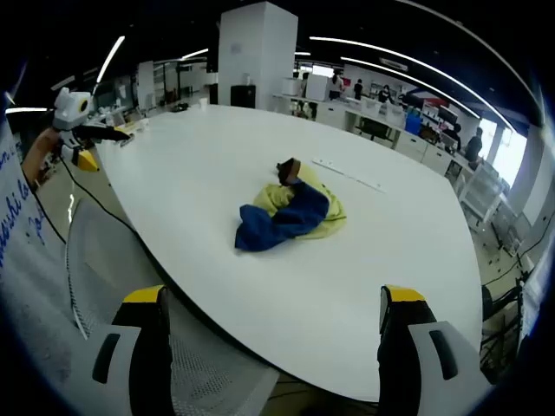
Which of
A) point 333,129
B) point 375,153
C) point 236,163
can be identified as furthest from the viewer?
point 333,129

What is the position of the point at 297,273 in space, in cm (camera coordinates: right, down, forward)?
(4.2, 11.4, 31.0)

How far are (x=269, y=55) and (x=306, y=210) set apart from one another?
10.263ft

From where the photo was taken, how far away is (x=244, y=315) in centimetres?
24.6

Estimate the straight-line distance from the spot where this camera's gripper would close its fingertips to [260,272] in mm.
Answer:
191

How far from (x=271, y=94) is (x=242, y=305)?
329.1cm

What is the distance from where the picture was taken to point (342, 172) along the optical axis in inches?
24.03

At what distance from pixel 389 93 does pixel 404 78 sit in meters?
1.512

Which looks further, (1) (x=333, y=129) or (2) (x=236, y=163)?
(1) (x=333, y=129)

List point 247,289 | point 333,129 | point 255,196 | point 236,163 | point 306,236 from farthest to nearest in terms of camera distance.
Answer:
point 333,129, point 236,163, point 255,196, point 306,236, point 247,289

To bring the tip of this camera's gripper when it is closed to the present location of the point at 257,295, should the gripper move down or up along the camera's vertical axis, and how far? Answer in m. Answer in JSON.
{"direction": "down", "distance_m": 0.085}

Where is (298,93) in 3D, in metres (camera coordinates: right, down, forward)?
(0.379, -1.772, 2.394)

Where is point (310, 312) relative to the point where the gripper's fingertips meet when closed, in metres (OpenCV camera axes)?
(0.047, 0.109, 0.127)

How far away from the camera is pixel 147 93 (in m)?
4.109

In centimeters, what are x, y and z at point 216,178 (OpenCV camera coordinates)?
(-17.0, -8.9, 52.2)

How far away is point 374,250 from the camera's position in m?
0.352

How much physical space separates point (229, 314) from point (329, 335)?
0.516ft

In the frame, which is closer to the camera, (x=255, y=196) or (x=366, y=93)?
(x=255, y=196)

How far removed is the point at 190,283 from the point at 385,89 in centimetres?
624.9

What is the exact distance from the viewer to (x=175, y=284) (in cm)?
27.5

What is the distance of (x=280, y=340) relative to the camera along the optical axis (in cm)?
21.8

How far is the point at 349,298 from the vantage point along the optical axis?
27.1 centimetres

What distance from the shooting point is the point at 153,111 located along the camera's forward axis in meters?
4.355

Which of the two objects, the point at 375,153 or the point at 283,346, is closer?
the point at 283,346

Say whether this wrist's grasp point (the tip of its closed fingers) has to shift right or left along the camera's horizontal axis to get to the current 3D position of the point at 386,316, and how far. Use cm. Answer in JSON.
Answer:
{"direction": "right", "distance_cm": 5.0}

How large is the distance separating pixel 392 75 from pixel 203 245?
744.7 centimetres

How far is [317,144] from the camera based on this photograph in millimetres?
801
